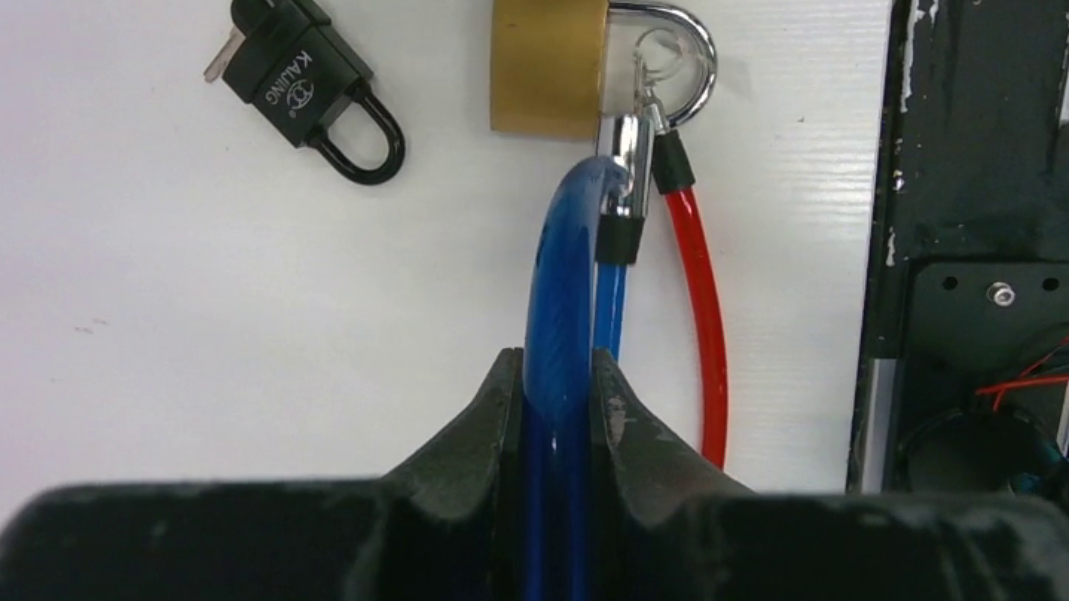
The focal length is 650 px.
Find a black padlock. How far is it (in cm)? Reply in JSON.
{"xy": [292, 69], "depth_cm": 29.4}
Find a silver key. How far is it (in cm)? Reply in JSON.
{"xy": [231, 46], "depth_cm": 32.3}
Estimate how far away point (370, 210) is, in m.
0.337
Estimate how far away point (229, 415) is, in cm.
40.2
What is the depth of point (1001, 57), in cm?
26.0
